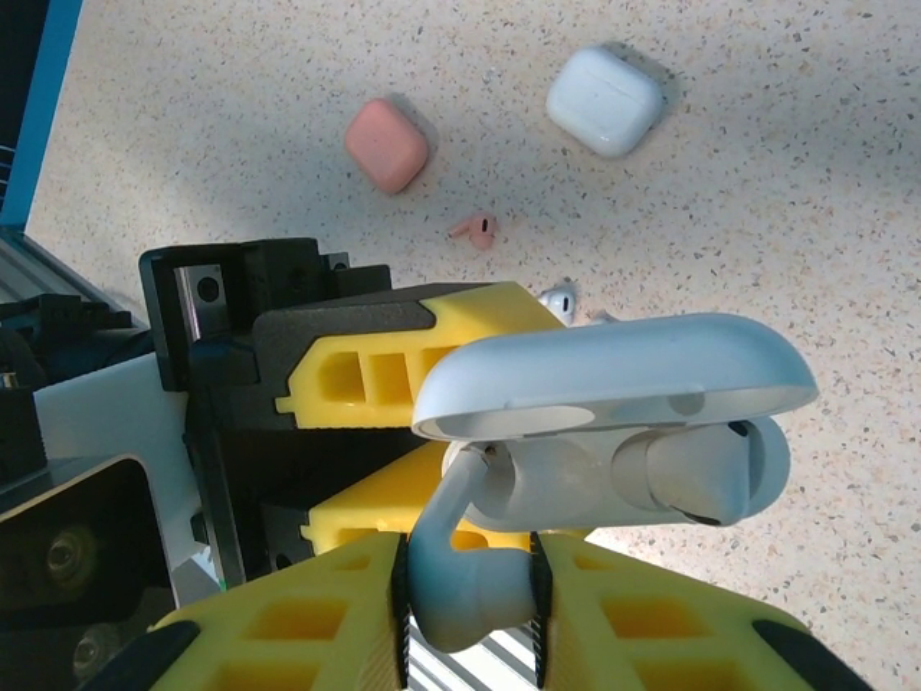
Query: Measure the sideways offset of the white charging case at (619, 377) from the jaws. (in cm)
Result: 2.0cm to the right
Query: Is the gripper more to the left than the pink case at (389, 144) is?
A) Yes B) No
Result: B) No
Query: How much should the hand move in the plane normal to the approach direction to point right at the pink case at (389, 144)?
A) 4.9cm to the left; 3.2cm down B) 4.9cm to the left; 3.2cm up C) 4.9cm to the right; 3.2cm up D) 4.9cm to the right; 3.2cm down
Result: B) 4.9cm to the left; 3.2cm up
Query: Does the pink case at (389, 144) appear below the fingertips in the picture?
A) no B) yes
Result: A) no
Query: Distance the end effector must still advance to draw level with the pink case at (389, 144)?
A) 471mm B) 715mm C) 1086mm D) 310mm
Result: D) 310mm
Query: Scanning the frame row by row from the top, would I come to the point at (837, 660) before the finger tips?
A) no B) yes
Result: A) no
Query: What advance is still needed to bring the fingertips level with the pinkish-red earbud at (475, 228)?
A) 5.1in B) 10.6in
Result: B) 10.6in
